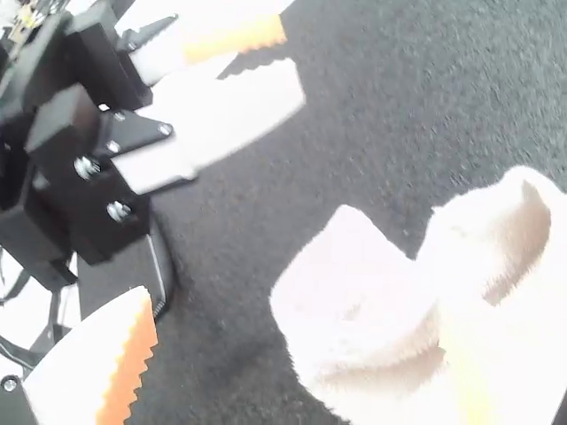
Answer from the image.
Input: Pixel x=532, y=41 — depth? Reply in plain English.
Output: Seen from the camera, pixel x=532, y=41 lies at a depth of 21.5cm.
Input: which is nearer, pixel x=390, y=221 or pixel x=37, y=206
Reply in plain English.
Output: Looking at pixel x=390, y=221 and pixel x=37, y=206, what sits nearer the lens is pixel x=37, y=206.
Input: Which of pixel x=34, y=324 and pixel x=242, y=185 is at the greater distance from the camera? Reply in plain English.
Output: Of pixel x=34, y=324 and pixel x=242, y=185, the one with the larger depth is pixel x=34, y=324.
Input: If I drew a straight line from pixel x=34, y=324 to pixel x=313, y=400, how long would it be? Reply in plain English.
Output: The distance from pixel x=34, y=324 to pixel x=313, y=400 is 44.3cm.
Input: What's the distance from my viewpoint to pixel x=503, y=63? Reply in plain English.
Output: The distance from the camera to pixel x=503, y=63 is 22.4cm.
